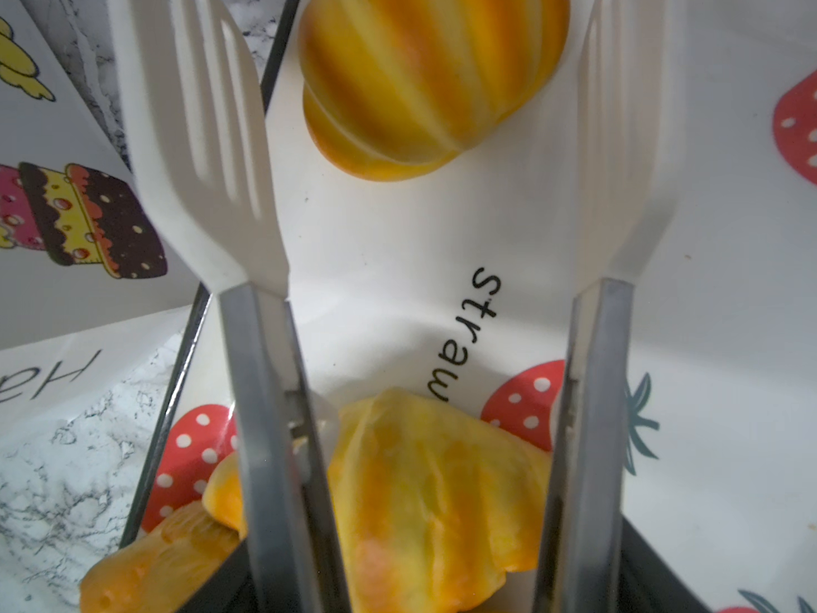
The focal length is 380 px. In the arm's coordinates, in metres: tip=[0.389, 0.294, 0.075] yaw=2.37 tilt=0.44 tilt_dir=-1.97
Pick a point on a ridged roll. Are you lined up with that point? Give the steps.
Ridged roll: pixel (432, 62)
Spot straight below the gripper: (482, 435)
Error right in the image ≈ -0.012 m
Error up in the image ≈ 0.103 m
Image right, in the arm's axes = (cos(yaw), sin(yaw)) = (cos(2.37), sin(2.37)) = (-0.717, 0.697)
Image up, in the arm's axes = (-sin(yaw), cos(yaw)) = (-0.697, -0.717)
Move = error right × image right + error up × image up = -0.012 × (-0.717, 0.697) + 0.103 × (-0.697, -0.717) = (-0.063, -0.082) m
Target = tip + move = (0.389, 0.294) + (-0.063, -0.082) = (0.326, 0.212) m
Distance to move = √((-0.063)² + (-0.082)²) = 0.103 m
Lined up (within 0.02 m)? 0.103 ≥ 0.02, so no
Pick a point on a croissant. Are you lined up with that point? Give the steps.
Croissant: pixel (426, 509)
Spot straight below the gripper: (482, 435)
Error right in the image ≈ -0.015 m
Error up in the image ≈ -0.015 m
Image right, in the arm's axes = (cos(yaw), sin(yaw)) = (cos(2.37), sin(2.37)) = (-0.717, 0.697)
Image up, in the arm's axes = (-sin(yaw), cos(yaw)) = (-0.697, -0.717)
Move = error right × image right + error up × image up = -0.015 × (-0.717, 0.697) + (-0.015) × (-0.697, -0.717) = (0.021, 0.000) m
Target = tip + move = (0.389, 0.294) + (0.021, 0.000) = (0.410, 0.294) m
Distance to move = √(0.021² + 0.000²) = 0.021 m
Lined up (within 0.02 m)? 0.021 ≥ 0.02, so no
